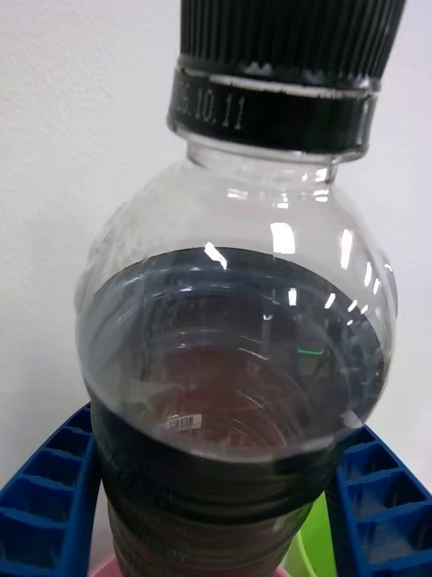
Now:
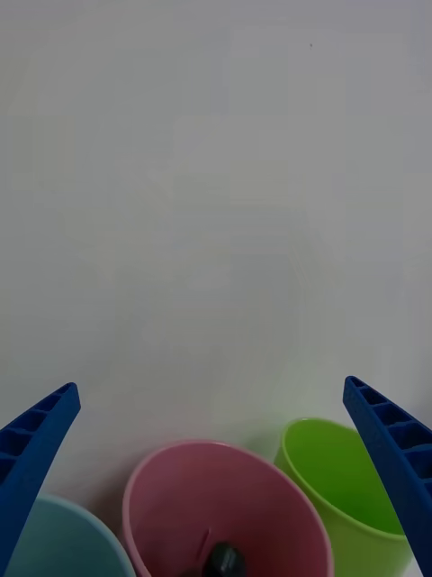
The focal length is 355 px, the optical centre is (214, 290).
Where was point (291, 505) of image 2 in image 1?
out of view
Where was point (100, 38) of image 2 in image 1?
out of view
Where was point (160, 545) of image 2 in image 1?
out of view
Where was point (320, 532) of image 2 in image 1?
out of view
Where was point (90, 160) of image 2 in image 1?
out of view
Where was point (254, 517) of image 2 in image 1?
out of view
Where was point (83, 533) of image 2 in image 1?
out of view
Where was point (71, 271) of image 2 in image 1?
out of view
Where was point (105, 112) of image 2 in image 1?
out of view
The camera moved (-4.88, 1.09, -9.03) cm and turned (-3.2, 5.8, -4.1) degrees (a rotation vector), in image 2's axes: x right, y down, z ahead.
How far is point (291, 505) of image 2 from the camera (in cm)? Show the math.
Same point in image 1: out of view, so can't triangulate
Estimated depth ≈ 31.7 cm
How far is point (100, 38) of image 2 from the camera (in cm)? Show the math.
Same point in image 1: out of view, so can't triangulate
Estimated depth ≈ 21.6 cm
